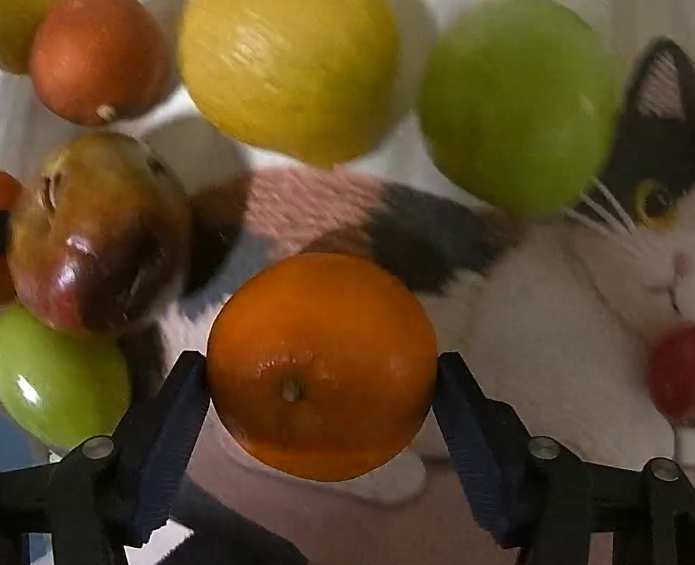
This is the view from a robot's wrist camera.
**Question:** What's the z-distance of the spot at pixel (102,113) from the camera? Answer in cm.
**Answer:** approx. 13.1 centimetres

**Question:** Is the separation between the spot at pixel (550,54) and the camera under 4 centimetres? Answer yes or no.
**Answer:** no

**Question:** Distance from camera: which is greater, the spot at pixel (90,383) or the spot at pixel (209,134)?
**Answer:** the spot at pixel (209,134)

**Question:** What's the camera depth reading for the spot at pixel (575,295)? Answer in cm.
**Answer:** approx. 13.0 centimetres

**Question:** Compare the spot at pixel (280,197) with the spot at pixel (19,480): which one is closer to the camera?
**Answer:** the spot at pixel (19,480)

